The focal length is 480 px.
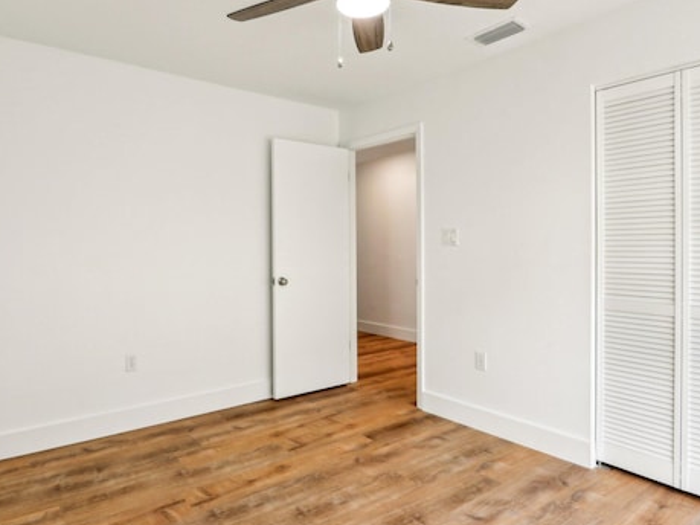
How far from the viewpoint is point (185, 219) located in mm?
3339

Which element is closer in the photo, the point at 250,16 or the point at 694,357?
the point at 250,16

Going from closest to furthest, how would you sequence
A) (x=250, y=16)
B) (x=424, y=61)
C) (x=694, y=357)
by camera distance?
(x=250, y=16) < (x=694, y=357) < (x=424, y=61)

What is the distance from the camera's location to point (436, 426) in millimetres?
3332

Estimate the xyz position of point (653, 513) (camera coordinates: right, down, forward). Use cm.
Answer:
(136, 114, 234)

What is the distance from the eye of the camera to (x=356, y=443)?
300 cm

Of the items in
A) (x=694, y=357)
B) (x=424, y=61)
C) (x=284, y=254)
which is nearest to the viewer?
(x=694, y=357)

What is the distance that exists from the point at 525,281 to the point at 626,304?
1.77 ft

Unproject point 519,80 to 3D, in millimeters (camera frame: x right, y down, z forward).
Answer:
(1037, -1134, 3042)

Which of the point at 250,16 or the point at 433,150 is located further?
the point at 433,150

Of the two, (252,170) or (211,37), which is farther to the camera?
(252,170)

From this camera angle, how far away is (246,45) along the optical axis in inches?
110

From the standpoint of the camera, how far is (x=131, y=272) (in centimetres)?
309

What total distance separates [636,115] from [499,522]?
213cm

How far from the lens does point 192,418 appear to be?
3.33m

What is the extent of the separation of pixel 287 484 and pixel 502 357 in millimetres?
1579

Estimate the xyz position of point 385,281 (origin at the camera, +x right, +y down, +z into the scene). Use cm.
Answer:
(44, 25, 636)

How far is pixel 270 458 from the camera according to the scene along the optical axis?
275 centimetres

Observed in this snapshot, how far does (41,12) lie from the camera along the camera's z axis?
2301 mm

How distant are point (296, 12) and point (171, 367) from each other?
2.43m

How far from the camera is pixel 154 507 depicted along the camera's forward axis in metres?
2.19

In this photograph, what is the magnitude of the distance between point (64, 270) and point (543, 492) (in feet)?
9.71

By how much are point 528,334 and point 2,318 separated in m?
3.15
